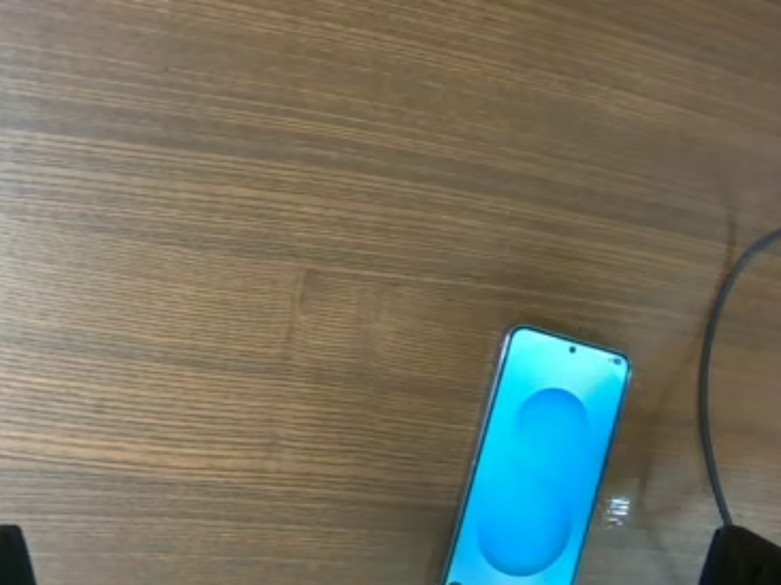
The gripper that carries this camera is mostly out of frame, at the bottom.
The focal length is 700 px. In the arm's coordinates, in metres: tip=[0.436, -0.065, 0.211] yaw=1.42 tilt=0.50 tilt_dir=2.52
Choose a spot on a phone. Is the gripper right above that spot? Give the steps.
Phone: at (560, 383)
Going straight down, the gripper lands at: (252, 382)
Gap right in the image ≈ 0.150 m
Gap up in the image ≈ -0.001 m
Image right, in the arm's axes = (cos(yaw), sin(yaw)) = (cos(1.42), sin(1.42)) = (0.150, 0.989)
Image up, in the arm's axes = (-sin(yaw), cos(yaw)) = (-0.989, 0.150)
Move = gap right · image right + gap up · image up = 0.150 · (0.150, 0.989) + (-0.001) · (-0.989, 0.150) = (0.023, 0.148) m
Goal = tip + move = (0.436, -0.065) + (0.023, 0.148) = (0.459, 0.083) m
Length of the move = √(0.023² + 0.148²) = 0.150 m
Lined up (within 0.02 m)? 0.150 ≥ 0.02, so no
